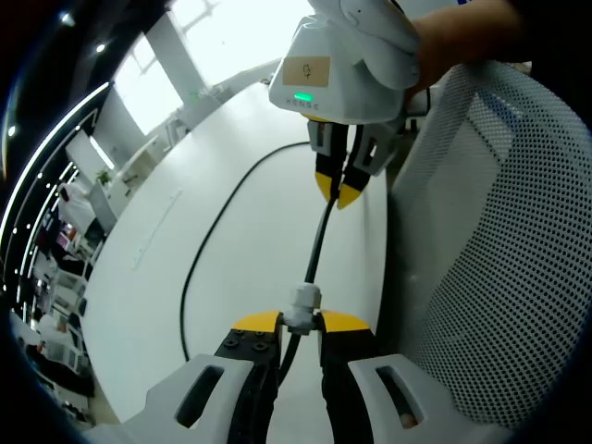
Q: What's the camera's distance to pixel 240,126?
(1) 72.2 cm
(2) 111.5 cm
(3) 172.2 cm
A: 1
Q: Along the viewing direction, how far away is pixel 364,96?
(1) 3.8 cm
(2) 12.1 cm
(3) 6.8 cm
A: 3
Q: Which is closer: pixel 430,154, pixel 263,194?
(1) pixel 263,194
(2) pixel 430,154
A: 2
Q: Of the two, pixel 191,145 and pixel 417,315, which one is farther back?
(1) pixel 417,315
(2) pixel 191,145
A: 2
Q: Could you work out the distance between pixel 417,315 and pixel 191,145?
(1) 188.2 cm
(2) 66.3 cm
(3) 111.7 cm
(4) 39.3 cm
A: 3
Q: From the camera, how far is pixel 450,203?
(1) 14.7 cm
(2) 7.3 cm
A: 1
Q: How far are pixel 263,194 and pixel 450,203 from each other?
(1) 17.3 cm
(2) 31.4 cm
A: 2
